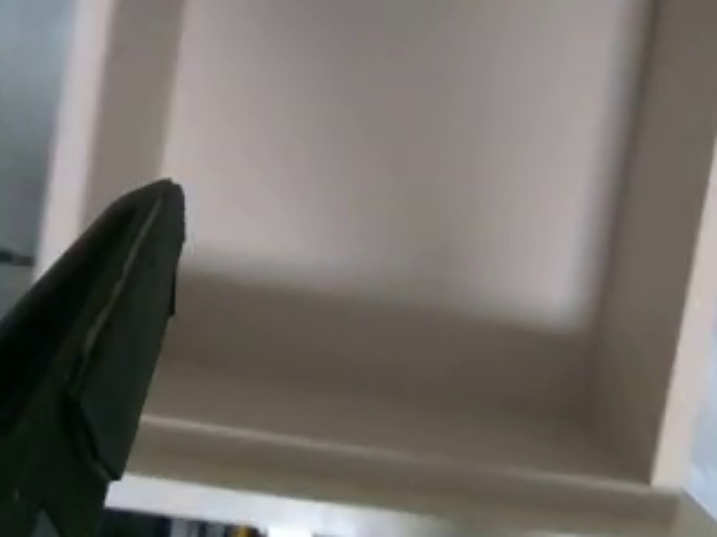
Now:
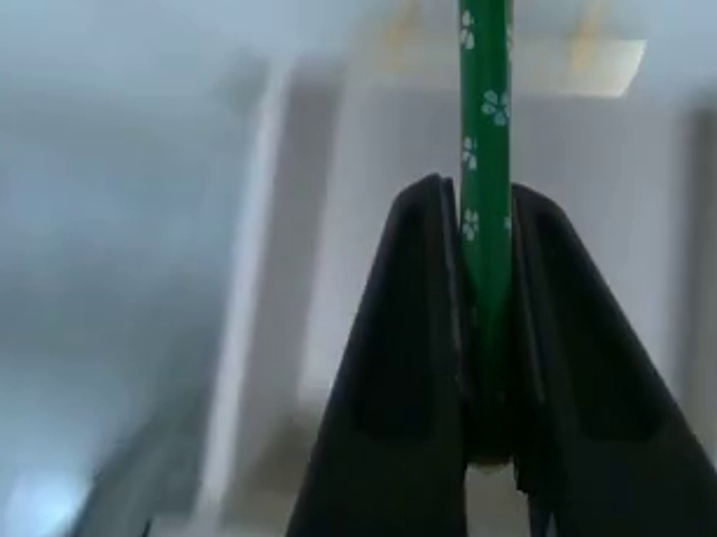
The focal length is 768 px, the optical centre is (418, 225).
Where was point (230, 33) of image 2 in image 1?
out of view
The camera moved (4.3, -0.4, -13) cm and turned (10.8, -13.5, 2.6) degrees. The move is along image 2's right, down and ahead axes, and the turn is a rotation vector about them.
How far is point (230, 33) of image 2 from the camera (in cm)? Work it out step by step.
Match in image 1: out of view, so can't triangulate
Depth ≈ 52.5 cm
